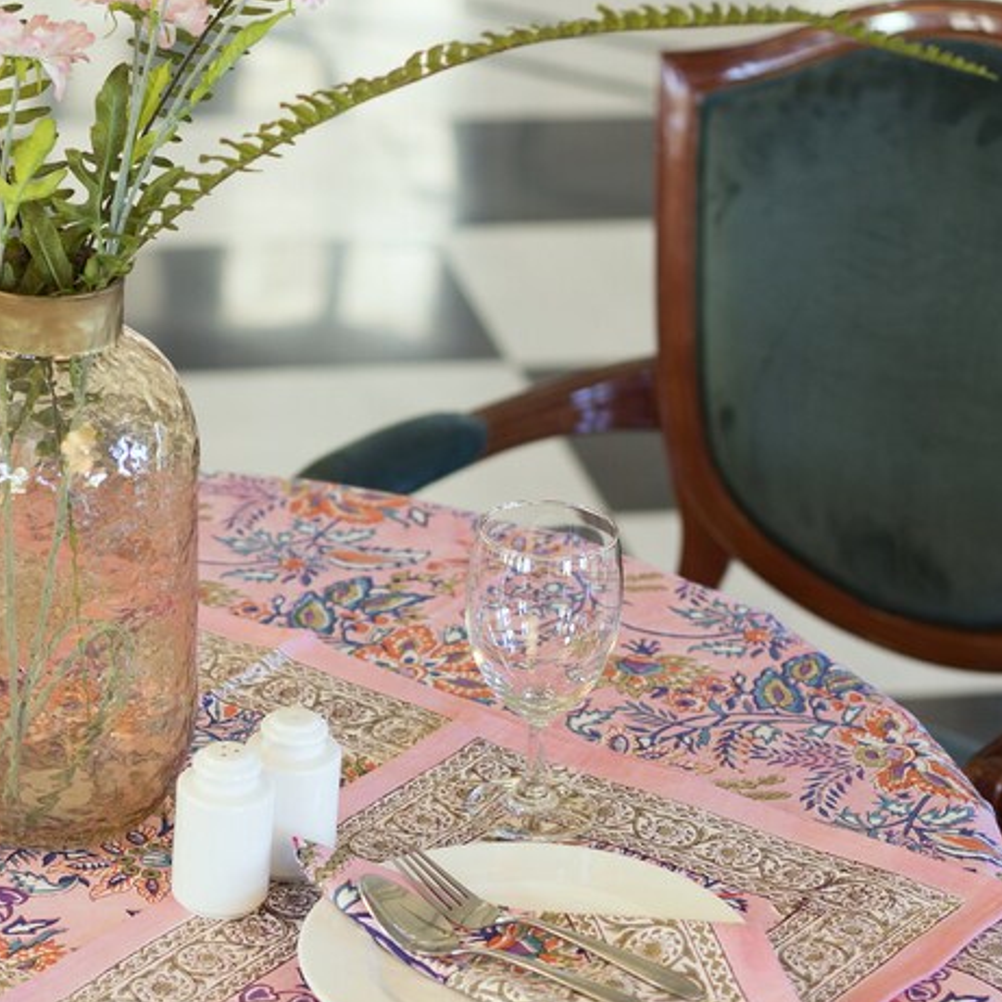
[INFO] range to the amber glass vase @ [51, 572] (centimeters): 193.6
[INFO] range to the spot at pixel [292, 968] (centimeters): 191.1
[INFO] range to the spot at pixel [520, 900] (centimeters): 193.9
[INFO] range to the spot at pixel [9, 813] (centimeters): 200.2
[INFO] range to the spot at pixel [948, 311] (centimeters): 270.0
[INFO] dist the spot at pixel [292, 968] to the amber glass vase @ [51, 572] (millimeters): 236
